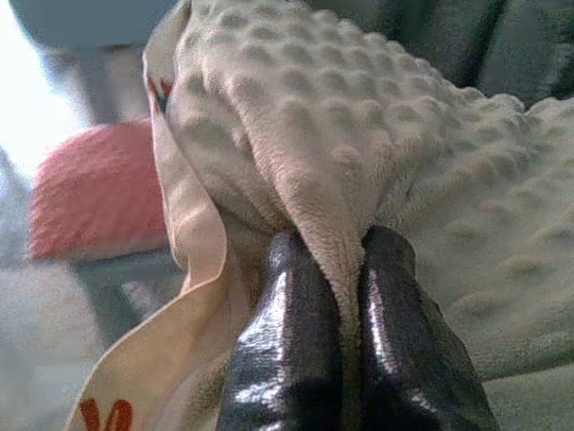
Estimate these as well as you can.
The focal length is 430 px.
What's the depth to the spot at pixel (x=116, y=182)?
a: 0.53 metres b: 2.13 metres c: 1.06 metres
a: 0.53 metres
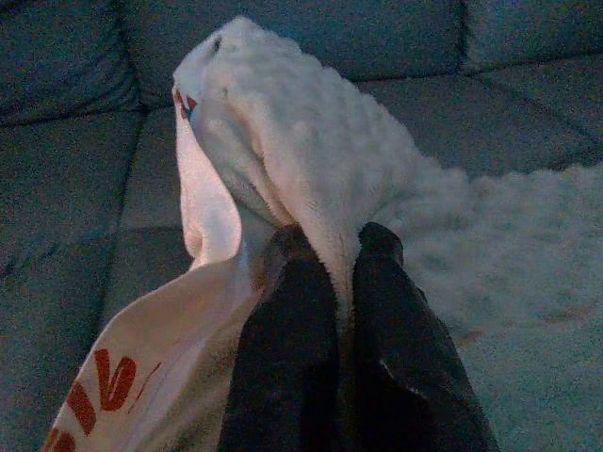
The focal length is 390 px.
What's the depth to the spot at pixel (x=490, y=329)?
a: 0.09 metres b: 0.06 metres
a: 0.09 metres
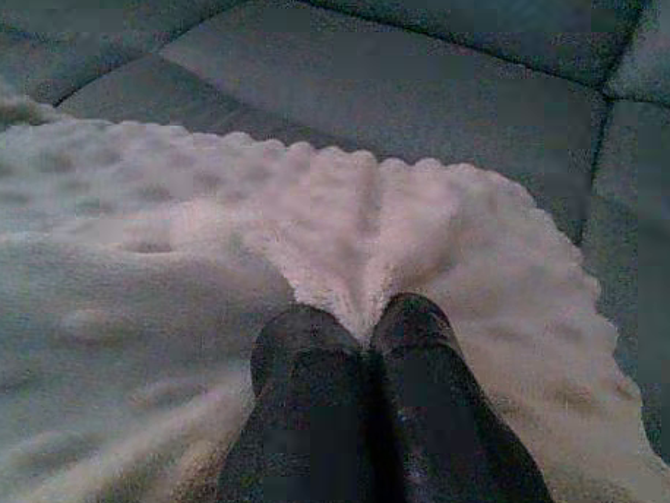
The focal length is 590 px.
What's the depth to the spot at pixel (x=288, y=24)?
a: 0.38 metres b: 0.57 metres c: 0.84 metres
c: 0.84 metres
